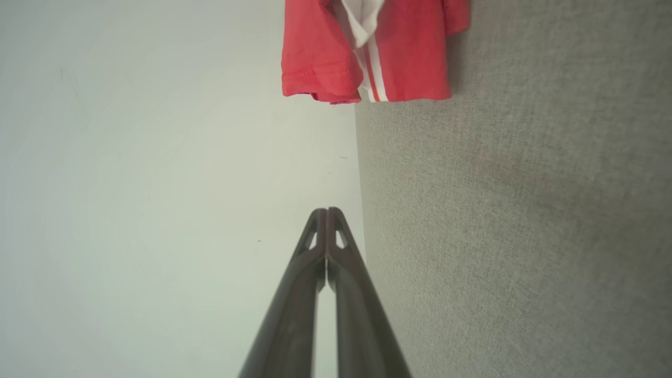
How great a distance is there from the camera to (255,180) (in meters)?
0.524

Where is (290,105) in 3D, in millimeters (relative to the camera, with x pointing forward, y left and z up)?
(484, 87, 197)

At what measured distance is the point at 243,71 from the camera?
0.454 m

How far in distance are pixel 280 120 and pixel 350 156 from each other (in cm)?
15.5

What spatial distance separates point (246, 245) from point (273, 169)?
179mm

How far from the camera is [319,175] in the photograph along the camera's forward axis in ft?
1.780

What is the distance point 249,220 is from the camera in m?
0.550

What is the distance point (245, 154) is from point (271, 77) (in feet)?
0.487

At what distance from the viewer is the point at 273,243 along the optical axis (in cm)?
57.6

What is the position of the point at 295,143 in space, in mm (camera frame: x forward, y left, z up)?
(511, 81, 132)

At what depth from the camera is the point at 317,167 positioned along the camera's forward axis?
21.04 inches

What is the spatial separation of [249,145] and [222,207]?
14.0 cm

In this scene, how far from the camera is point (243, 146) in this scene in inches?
19.64

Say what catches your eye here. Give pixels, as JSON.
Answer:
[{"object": "garment", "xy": [368, 46]}]

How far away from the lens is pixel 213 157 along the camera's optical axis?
0.497 metres
